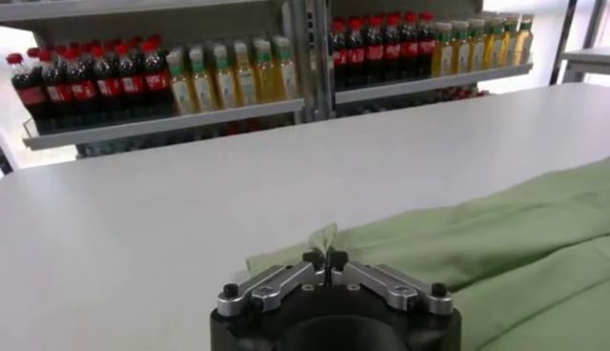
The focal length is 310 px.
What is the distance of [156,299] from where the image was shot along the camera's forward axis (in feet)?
0.827

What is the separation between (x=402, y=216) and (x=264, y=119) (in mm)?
1099

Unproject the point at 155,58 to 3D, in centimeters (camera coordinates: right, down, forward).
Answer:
(-48.5, -38.1, 99.0)

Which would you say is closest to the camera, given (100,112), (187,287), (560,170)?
(187,287)

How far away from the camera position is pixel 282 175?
16.97 inches

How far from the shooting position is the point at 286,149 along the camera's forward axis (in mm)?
516

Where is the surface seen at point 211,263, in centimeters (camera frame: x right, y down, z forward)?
(-8.8, 7.8, 28.4)

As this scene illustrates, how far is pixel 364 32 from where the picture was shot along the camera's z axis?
1136 millimetres

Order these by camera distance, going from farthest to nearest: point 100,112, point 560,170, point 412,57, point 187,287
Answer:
point 412,57 → point 100,112 → point 560,170 → point 187,287

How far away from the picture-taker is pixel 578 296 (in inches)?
8.65

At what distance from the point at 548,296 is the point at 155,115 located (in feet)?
3.642

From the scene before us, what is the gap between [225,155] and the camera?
511 mm

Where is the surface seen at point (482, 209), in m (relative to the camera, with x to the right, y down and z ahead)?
(0.177, 0.031, 0.314)

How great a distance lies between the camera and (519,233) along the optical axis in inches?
10.91

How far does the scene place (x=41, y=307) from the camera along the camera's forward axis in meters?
0.253

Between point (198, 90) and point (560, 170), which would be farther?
point (198, 90)

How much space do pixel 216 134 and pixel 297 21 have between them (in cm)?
55.3

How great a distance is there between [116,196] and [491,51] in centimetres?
139.9

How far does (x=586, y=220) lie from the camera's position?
0.949 ft

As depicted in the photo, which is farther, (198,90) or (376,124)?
(198,90)

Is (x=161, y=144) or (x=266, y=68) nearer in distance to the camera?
(x=266, y=68)

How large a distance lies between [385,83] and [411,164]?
2.777 ft

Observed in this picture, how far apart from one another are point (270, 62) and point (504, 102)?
0.729 m
